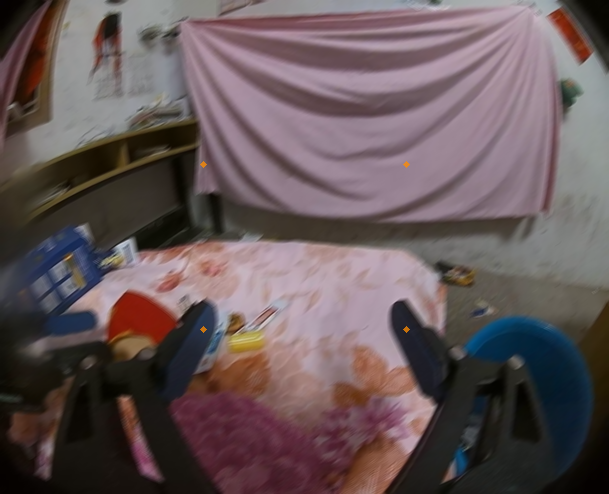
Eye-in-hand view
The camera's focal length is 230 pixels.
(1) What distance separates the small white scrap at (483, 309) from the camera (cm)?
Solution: 76.9 centimetres.
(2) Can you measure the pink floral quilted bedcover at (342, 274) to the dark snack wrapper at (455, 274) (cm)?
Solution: I'd say 103.3 centimetres.
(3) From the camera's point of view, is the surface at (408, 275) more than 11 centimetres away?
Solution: Yes.
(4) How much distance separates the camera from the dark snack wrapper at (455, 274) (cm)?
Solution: Maybe 98.1 centimetres.
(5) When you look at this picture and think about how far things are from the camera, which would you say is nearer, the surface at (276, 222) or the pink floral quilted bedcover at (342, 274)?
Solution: The pink floral quilted bedcover at (342, 274), I think.
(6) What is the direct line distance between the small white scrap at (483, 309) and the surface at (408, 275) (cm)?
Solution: Roughly 89.2 centimetres in a straight line.
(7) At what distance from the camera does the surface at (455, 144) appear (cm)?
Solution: It's about 73.6 centimetres away.
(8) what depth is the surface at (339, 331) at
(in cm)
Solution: I'd estimate 19.9 centimetres.
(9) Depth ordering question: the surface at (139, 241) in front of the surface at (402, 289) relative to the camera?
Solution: No.
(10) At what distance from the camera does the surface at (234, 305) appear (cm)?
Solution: It's roughly 24.4 centimetres from the lens.
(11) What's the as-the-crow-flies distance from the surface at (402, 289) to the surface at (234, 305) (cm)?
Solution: That's roughly 18.2 centimetres.
